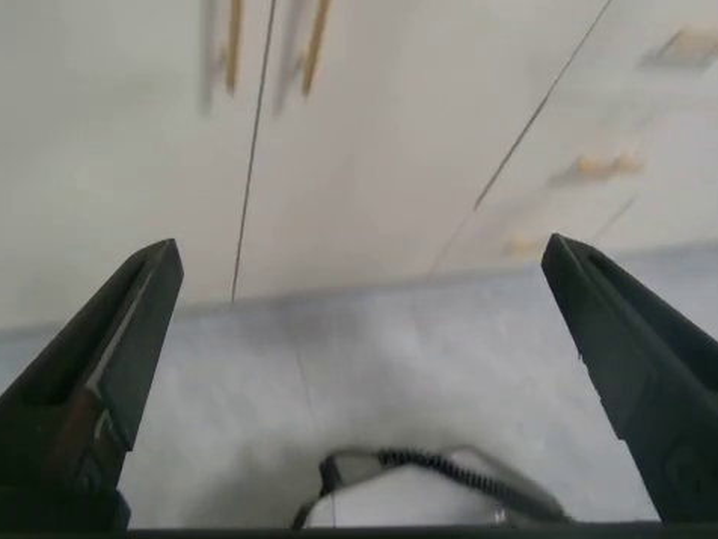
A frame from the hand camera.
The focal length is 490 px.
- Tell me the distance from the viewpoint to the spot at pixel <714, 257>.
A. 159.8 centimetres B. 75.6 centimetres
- A. 159.8 centimetres
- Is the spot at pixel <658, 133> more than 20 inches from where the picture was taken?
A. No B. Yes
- B. Yes
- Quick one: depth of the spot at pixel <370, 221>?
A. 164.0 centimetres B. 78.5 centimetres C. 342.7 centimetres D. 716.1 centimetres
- B. 78.5 centimetres
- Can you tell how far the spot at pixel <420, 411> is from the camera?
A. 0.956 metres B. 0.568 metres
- A. 0.956 metres
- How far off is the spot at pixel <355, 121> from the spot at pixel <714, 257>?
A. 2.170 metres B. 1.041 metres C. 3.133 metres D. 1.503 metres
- D. 1.503 metres
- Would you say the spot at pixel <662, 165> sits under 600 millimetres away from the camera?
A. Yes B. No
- B. No
